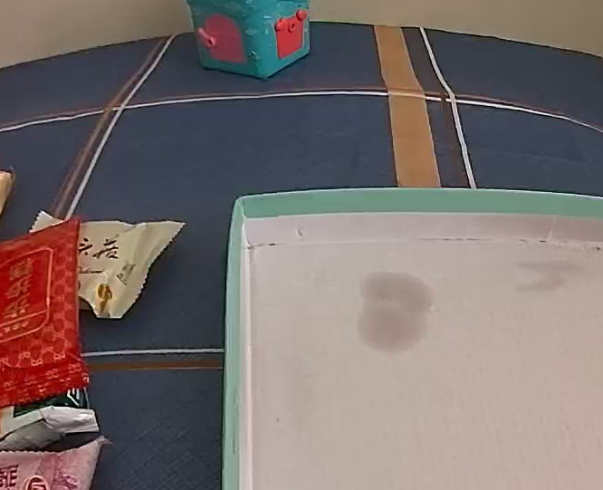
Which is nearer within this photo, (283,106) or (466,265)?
(466,265)

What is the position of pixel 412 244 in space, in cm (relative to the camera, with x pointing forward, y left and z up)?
(28.2, -5.6, 0.2)

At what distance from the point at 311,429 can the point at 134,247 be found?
0.423 ft

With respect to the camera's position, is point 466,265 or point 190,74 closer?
point 466,265

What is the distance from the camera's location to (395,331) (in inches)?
9.51

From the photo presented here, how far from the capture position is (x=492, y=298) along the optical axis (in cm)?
25.6

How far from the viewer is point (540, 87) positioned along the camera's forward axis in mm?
433

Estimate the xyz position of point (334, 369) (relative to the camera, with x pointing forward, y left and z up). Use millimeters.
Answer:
(227, -14, -51)

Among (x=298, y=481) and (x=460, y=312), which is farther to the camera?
(x=460, y=312)

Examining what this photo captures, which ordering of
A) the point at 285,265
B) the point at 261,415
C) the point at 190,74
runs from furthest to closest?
the point at 190,74 > the point at 285,265 > the point at 261,415

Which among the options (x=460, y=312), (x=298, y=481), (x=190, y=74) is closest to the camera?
(x=298, y=481)

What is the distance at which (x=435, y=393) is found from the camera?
0.218m

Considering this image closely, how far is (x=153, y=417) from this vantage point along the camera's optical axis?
21.5 centimetres

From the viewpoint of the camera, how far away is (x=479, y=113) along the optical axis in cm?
38.6

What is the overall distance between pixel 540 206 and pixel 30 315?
251mm

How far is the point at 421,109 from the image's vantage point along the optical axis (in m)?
0.386

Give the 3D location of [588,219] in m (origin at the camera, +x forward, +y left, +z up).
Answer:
(0.278, -0.155, 0.023)

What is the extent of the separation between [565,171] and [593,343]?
14.3cm

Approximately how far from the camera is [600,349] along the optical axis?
235 mm

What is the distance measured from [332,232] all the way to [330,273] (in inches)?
0.95

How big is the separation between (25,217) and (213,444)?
0.204 meters

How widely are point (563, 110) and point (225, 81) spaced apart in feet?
0.859

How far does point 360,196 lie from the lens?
272 millimetres
